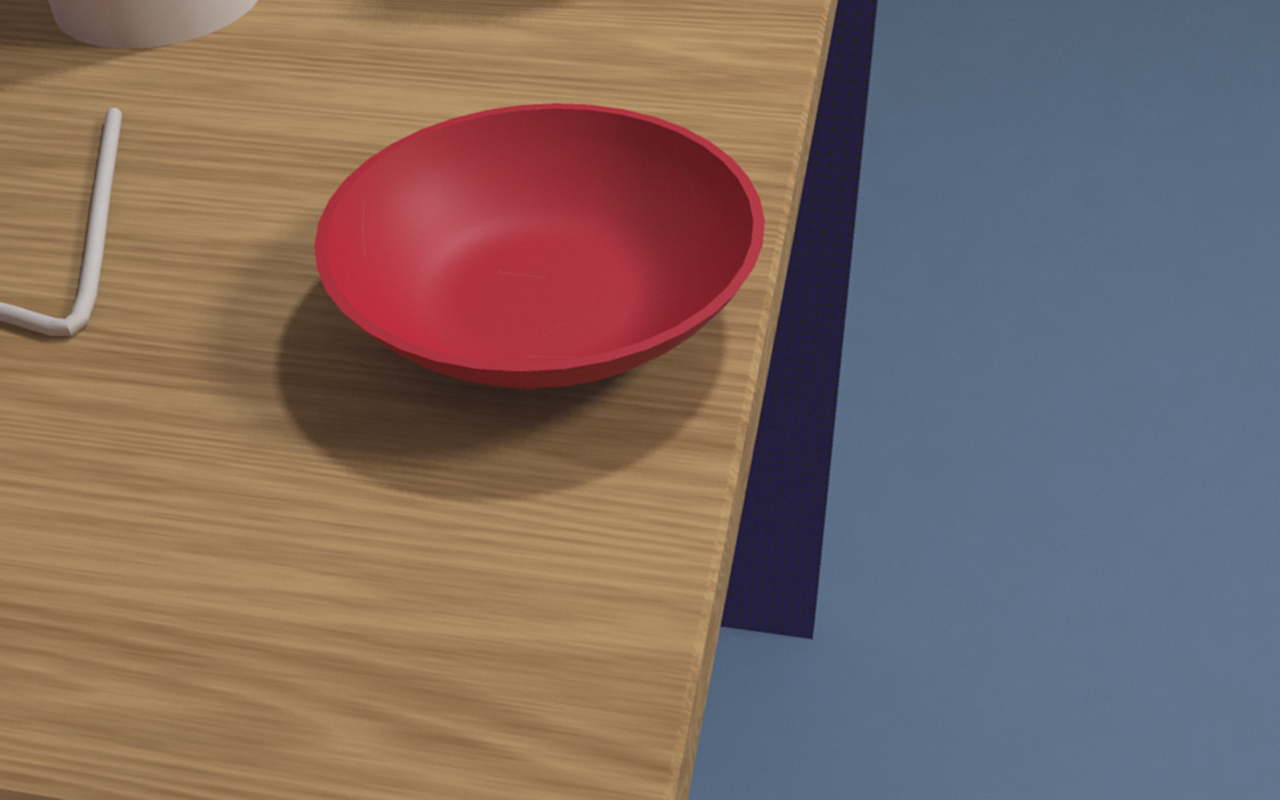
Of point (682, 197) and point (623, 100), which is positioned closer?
point (682, 197)

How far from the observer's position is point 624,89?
18.42 inches

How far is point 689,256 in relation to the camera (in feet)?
1.26

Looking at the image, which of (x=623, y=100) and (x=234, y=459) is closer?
(x=234, y=459)

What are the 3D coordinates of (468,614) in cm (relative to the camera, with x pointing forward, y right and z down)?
(30.7, -3.8, 4.7)

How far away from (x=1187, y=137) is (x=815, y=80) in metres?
1.64

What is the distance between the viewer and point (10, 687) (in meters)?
0.30

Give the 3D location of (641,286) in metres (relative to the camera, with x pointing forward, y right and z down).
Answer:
(0.384, 0.000, -0.031)

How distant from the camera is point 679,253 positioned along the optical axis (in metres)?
0.39

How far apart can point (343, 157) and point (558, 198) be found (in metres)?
0.08

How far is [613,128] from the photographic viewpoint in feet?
1.33

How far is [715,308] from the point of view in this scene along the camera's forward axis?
1.108 feet

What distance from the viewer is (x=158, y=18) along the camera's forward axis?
0.49 metres

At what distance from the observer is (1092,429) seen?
4.990 feet

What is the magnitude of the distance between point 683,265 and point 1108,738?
1002 millimetres

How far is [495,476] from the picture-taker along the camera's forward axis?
1.109 ft

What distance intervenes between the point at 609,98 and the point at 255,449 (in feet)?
0.60

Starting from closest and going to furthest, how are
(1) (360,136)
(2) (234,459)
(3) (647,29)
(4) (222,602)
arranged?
(4) (222,602)
(2) (234,459)
(1) (360,136)
(3) (647,29)

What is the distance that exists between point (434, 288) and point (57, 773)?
0.16 meters

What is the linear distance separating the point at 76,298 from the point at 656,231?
16.2 cm

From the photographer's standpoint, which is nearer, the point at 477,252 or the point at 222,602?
the point at 222,602

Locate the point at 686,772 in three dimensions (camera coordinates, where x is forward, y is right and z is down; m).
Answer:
(0.294, 0.010, 0.078)

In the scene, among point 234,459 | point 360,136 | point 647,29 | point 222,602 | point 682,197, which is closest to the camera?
point 222,602
